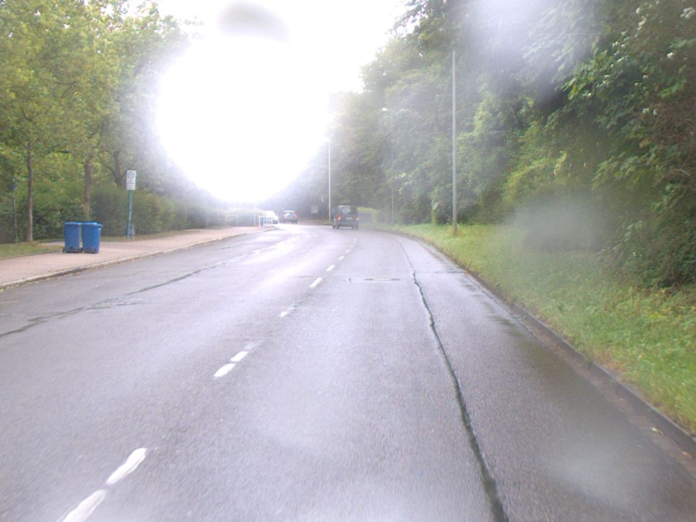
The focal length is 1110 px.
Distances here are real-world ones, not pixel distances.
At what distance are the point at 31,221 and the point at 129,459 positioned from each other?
3891cm

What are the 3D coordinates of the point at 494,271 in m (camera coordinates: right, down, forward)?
(2.89, 0.19, 21.60)

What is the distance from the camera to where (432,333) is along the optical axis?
13.8m

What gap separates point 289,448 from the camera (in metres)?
7.16

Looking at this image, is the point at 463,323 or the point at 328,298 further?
the point at 328,298

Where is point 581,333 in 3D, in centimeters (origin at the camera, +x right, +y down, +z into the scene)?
(251, 75, 1181)

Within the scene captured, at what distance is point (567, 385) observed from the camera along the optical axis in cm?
952

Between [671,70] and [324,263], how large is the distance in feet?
59.2

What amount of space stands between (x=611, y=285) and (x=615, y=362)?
507 cm

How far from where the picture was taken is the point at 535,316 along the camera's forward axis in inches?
611

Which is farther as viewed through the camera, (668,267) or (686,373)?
(668,267)

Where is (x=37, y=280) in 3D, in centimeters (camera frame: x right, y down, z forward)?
(-728, 44, 2667)

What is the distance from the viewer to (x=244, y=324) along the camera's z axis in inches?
558

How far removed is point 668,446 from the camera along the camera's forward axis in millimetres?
7209

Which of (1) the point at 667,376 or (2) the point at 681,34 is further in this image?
(2) the point at 681,34

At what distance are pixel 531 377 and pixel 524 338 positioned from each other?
317 cm

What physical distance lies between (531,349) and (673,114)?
2.93 metres

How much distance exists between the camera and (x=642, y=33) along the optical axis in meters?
11.7

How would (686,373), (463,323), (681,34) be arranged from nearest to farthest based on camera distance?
(686,373) → (681,34) → (463,323)

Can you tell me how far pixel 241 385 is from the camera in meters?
9.37

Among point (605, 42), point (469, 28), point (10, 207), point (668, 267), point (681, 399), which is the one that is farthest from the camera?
point (10, 207)

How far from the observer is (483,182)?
193 feet

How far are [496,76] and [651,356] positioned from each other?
9791mm
